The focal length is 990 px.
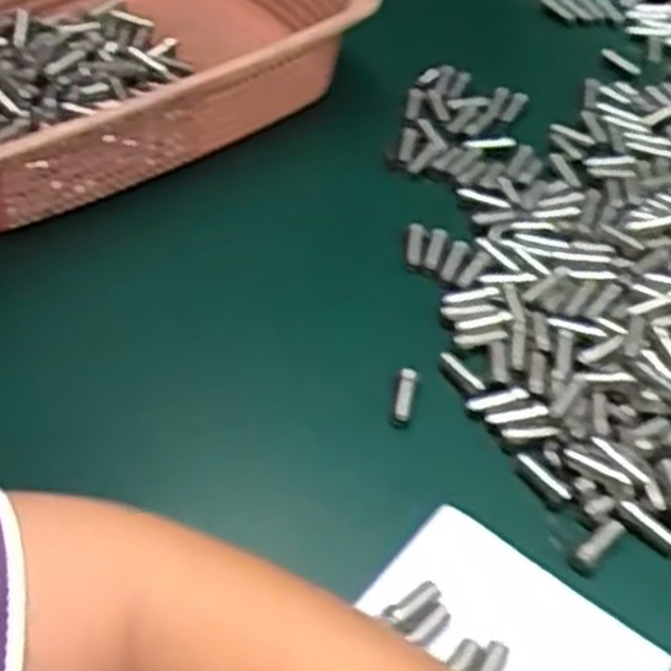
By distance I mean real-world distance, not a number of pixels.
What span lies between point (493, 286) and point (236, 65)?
0.580 feet

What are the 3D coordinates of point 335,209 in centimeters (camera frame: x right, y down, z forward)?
(0.0, -7.5, 58.4)

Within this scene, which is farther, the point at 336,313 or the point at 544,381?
the point at 336,313

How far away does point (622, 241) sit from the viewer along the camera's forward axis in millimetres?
535

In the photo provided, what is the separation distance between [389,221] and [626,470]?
8.14 inches

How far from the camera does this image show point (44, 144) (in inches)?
18.41

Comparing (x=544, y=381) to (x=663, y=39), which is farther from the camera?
(x=663, y=39)

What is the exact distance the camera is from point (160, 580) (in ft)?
0.897

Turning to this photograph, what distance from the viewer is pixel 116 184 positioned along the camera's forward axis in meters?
0.539

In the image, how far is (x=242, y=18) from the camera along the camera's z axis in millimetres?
676

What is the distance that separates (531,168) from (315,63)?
0.457ft

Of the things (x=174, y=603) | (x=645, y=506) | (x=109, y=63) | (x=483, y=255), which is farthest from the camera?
(x=109, y=63)

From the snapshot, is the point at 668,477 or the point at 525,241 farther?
the point at 525,241

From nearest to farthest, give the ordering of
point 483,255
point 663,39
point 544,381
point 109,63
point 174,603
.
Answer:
point 174,603, point 544,381, point 483,255, point 109,63, point 663,39

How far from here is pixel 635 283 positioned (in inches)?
19.87

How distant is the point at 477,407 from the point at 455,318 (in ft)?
0.179

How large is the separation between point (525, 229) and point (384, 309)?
0.089 metres

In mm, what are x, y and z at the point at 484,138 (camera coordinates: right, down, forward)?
(90, -120, 598)

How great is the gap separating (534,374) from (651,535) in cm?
9.0

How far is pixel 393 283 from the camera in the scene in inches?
21.11

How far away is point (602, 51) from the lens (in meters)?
0.671

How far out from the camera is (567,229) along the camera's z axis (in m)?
0.542

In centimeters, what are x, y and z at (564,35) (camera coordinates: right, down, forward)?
(16.0, -21.0, 69.2)
